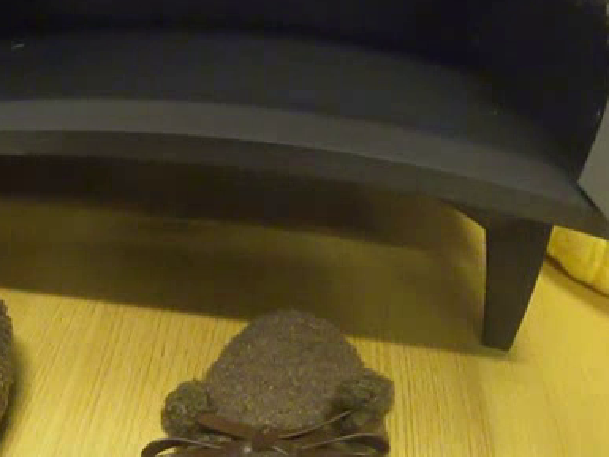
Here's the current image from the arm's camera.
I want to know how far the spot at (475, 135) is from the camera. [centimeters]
25.5
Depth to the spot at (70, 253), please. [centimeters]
29.2
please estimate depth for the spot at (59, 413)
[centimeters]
19.1
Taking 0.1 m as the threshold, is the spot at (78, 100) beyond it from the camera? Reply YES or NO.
YES
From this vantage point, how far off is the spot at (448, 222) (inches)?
16.2
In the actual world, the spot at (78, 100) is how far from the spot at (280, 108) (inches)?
3.8
